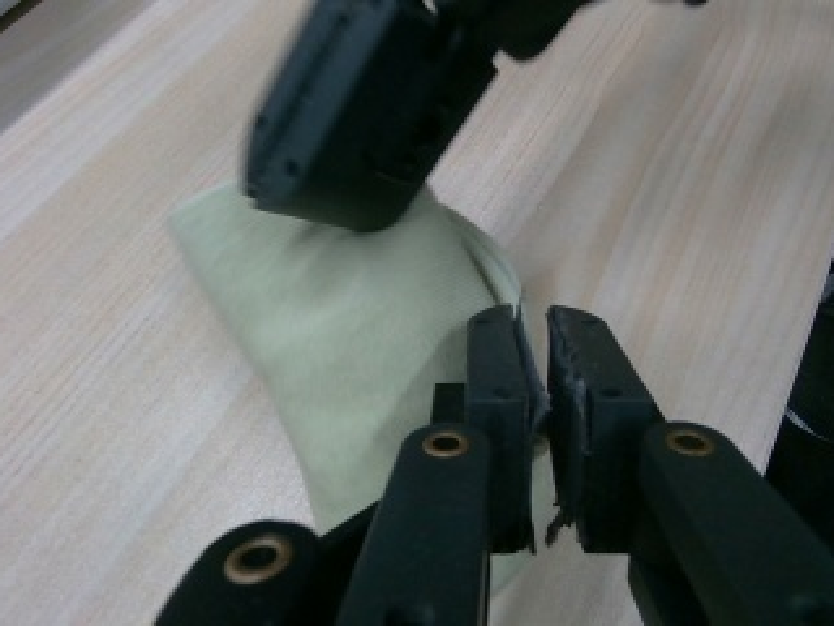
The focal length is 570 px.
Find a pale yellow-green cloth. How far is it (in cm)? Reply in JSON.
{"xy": [347, 306], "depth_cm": 9.7}
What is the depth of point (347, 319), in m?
0.096
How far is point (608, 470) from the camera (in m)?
0.071
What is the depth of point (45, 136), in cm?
16.2
